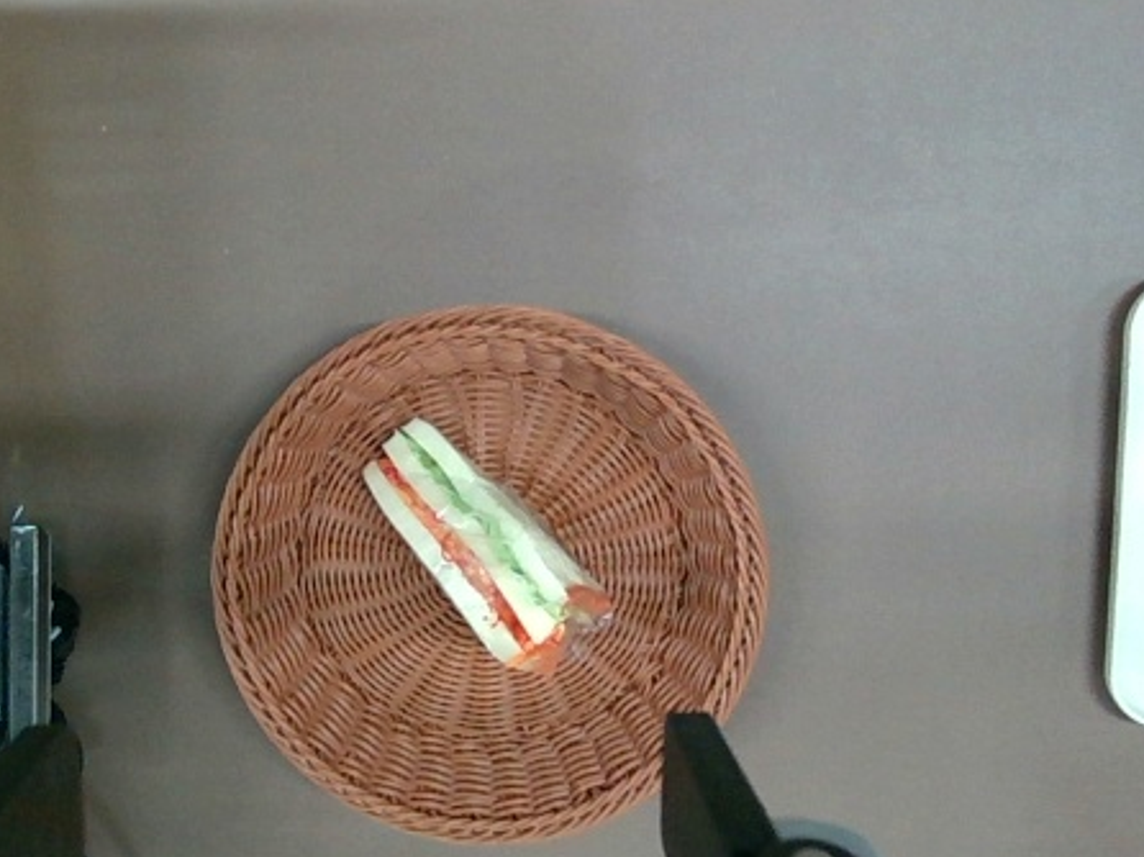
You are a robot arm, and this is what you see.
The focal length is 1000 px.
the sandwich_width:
53 mm
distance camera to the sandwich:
477 mm
